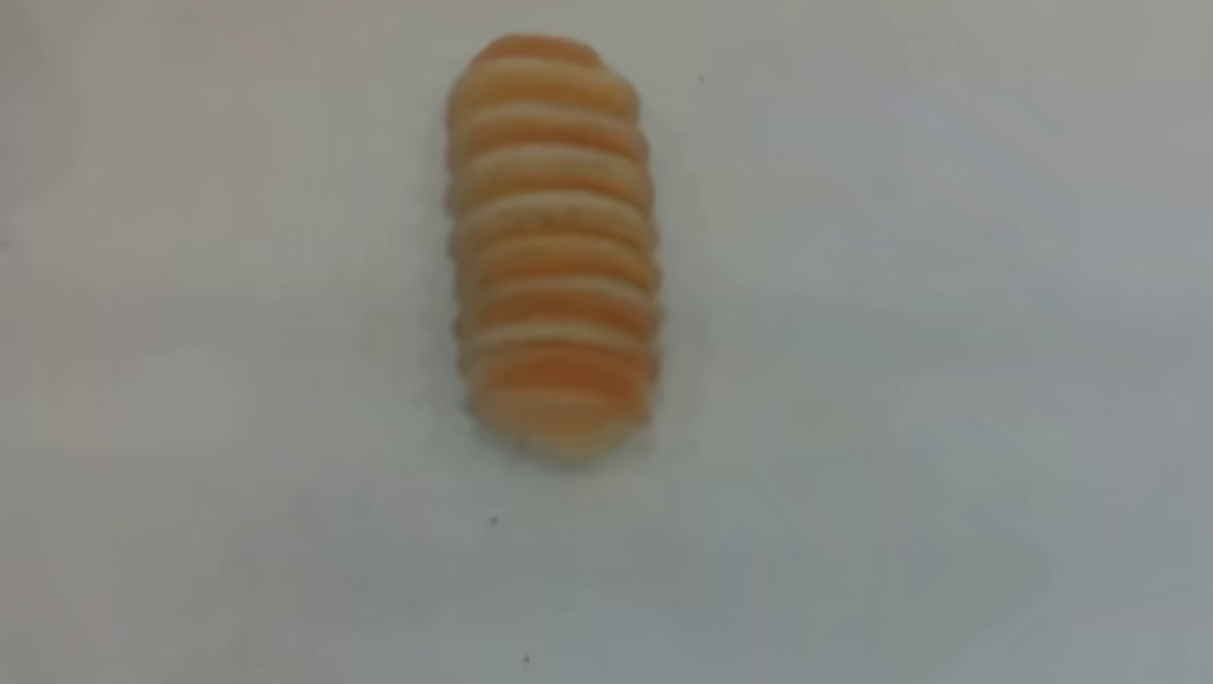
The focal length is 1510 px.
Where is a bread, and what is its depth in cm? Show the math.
Pixel: (555, 247)
Edges: (452, 255), (658, 240)
Span in pixels = sqrt((658 - 452)^2 + (255 - 240)^2) = 207 px
True span: about 6.3 cm
Depth = focal length * true span / span in pixels = 1510 * 6.3 / 207 = 46.0 cm
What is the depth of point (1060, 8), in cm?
55.3
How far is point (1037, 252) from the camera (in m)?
0.506
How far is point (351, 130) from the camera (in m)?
0.514
